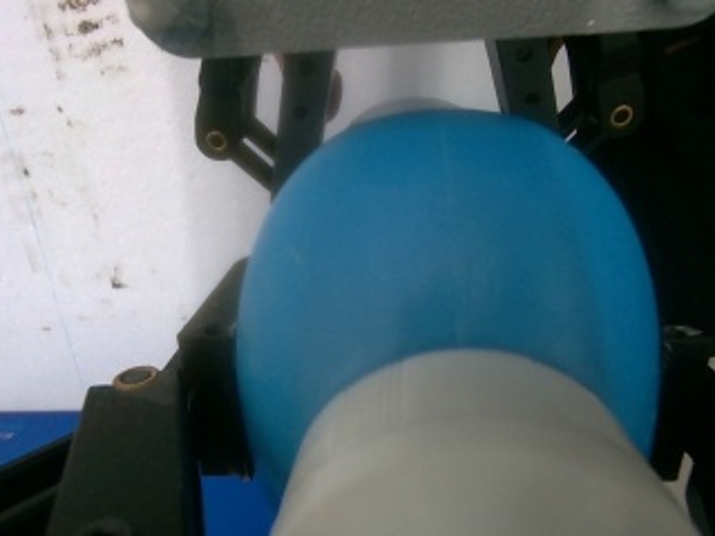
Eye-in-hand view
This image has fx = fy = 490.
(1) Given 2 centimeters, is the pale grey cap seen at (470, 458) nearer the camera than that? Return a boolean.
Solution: False
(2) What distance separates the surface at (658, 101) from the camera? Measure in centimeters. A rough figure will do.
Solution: About 33 centimeters.
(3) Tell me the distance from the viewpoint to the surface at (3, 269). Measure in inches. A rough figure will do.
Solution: About 11 inches.
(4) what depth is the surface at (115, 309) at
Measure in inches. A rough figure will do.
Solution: About 11 inches.
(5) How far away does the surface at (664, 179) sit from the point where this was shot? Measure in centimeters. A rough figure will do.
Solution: About 34 centimeters.
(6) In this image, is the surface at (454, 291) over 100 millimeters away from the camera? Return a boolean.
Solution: False
